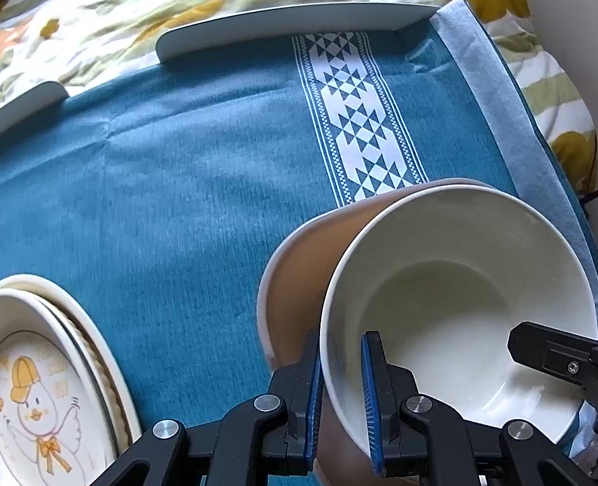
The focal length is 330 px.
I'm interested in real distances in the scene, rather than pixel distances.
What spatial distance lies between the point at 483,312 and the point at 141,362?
0.197 meters

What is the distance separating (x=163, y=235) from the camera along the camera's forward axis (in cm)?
20.9

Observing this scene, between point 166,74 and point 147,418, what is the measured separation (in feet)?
0.879

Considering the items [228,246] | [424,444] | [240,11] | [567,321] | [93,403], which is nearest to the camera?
[424,444]

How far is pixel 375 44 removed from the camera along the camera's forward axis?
265mm

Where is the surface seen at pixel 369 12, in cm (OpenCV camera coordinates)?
(5.7, -21.3, 24.6)

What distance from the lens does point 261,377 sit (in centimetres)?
18.2

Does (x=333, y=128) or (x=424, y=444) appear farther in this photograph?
(x=333, y=128)

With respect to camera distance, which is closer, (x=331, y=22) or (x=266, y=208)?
(x=266, y=208)

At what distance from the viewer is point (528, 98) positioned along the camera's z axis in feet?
1.573

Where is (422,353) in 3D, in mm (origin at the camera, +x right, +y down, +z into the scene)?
(54, 50, 135)

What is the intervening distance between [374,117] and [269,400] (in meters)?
0.222

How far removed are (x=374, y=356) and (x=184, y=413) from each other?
14.0 cm

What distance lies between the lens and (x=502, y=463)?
52 mm

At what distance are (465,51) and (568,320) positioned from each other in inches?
9.31

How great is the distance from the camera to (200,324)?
7.55 inches

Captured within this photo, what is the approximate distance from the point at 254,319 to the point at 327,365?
0.349 ft

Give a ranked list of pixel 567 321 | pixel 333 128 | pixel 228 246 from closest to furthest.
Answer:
pixel 567 321 → pixel 228 246 → pixel 333 128

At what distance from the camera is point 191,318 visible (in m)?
0.193

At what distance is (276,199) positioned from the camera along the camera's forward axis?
21.7cm

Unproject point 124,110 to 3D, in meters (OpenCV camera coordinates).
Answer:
(-0.155, -0.114, 0.243)

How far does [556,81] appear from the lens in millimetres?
478
